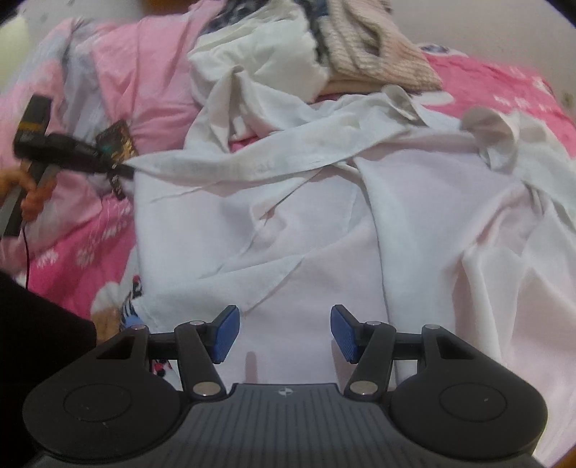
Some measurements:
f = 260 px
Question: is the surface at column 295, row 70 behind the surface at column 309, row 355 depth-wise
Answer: Yep

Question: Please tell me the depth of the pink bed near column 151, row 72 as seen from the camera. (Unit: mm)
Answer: ~424 mm

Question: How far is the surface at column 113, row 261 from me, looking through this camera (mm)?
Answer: ~313 mm

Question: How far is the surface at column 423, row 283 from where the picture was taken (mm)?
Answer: ~164 mm

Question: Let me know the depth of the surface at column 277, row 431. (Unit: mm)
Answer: ~44 mm

